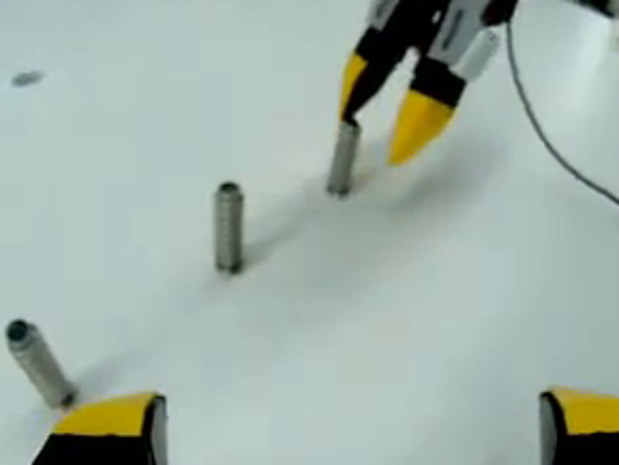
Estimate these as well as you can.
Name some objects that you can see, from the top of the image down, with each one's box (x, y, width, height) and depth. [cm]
1. silver metal cylinder: [326, 120, 36, 77], 30.2 cm
2. silver metal cylinder: [214, 182, 30, 92], 21.8 cm
3. silver metal cylinder: [6, 319, 69, 90], 13.2 cm

